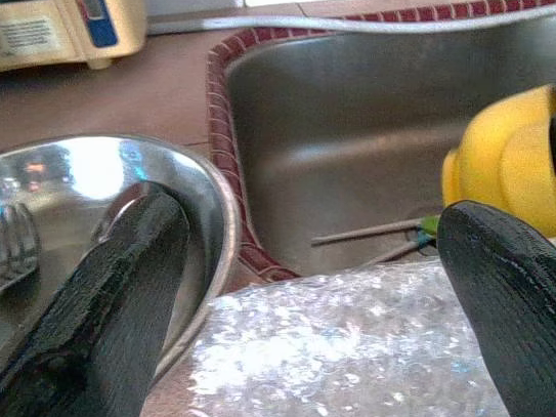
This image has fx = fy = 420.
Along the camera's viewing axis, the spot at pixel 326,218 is 17 in out.
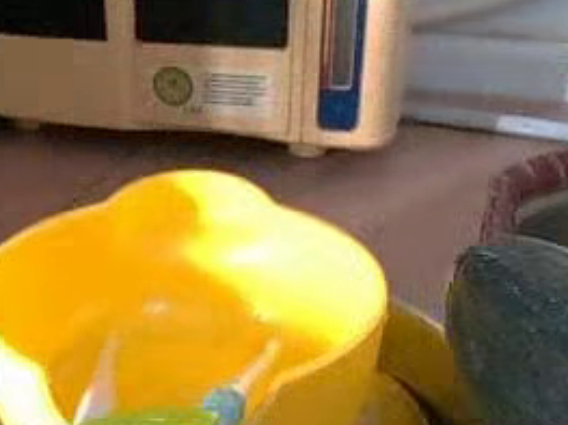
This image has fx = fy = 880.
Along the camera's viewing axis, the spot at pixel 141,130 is 17 in out.
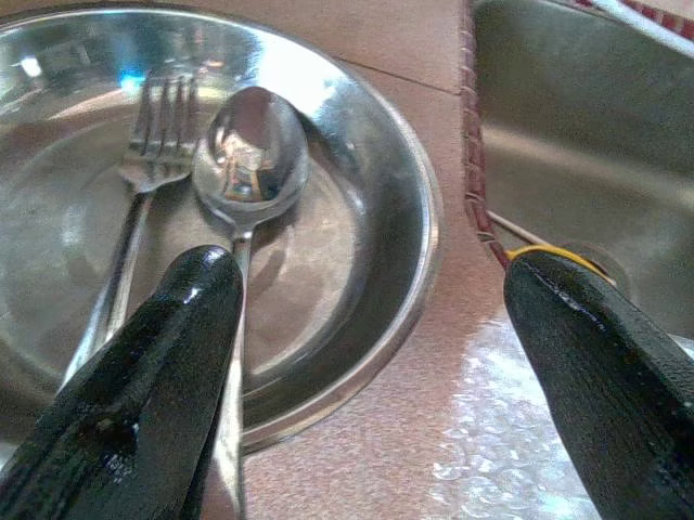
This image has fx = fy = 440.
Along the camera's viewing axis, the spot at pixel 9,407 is 5 in out.
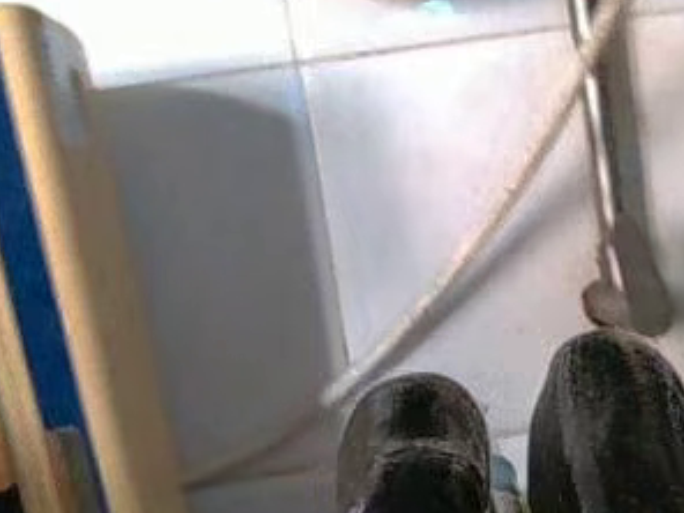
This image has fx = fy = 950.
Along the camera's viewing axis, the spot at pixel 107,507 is 16 in out.
